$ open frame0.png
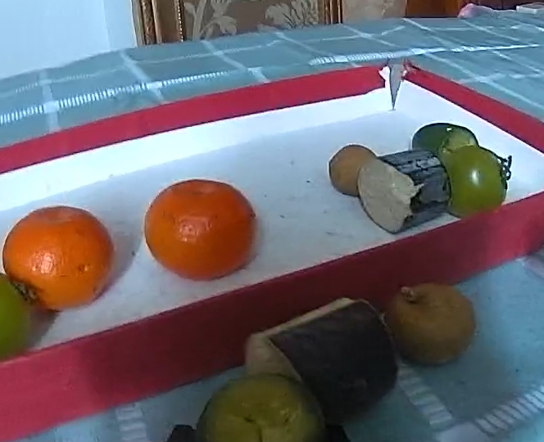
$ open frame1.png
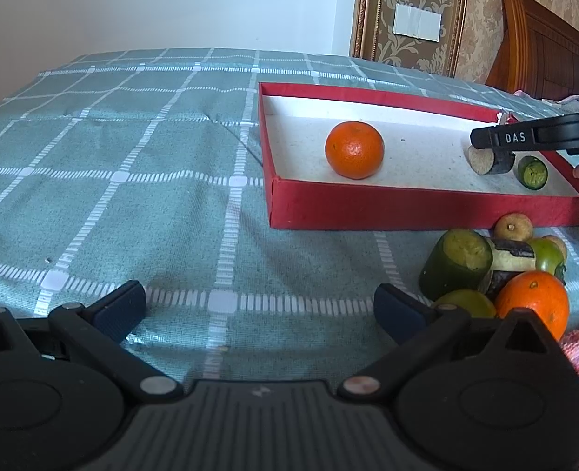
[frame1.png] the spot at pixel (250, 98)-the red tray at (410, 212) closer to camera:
the red tray at (410, 212)
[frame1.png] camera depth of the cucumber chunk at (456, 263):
15 centimetres
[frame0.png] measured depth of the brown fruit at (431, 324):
19 centimetres
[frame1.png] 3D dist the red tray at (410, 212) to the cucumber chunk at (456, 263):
6 centimetres
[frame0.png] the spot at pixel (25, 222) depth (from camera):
22 centimetres
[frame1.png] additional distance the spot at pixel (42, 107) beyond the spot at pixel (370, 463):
27 centimetres
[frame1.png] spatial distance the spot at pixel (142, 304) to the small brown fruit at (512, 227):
22 centimetres
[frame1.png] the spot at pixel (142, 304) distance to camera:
13 centimetres
